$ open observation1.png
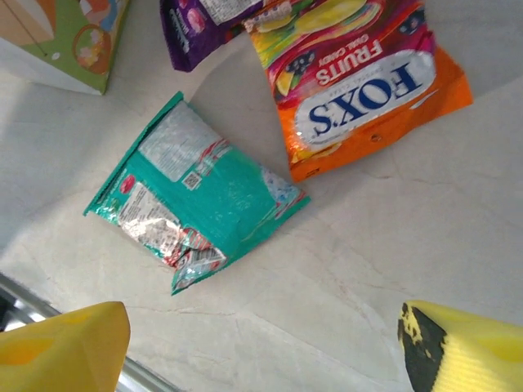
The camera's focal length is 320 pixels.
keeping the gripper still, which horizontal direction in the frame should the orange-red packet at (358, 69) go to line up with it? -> left
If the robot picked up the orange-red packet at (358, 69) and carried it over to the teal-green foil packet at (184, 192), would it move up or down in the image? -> down
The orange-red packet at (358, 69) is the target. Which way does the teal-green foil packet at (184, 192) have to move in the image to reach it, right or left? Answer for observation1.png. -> right
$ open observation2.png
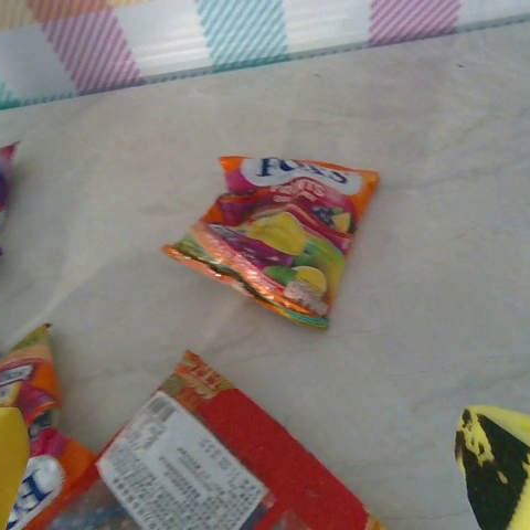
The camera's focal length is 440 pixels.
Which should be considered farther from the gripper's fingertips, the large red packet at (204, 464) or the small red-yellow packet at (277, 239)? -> the small red-yellow packet
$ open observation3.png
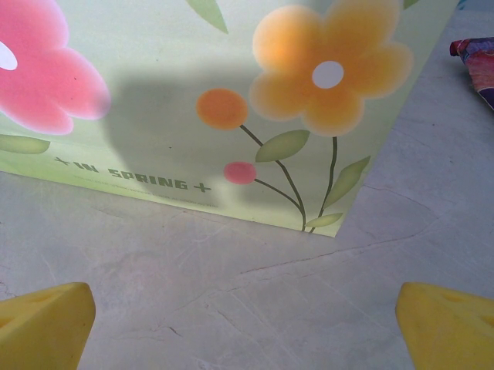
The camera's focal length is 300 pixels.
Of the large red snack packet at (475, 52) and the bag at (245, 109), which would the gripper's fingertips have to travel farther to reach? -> the large red snack packet
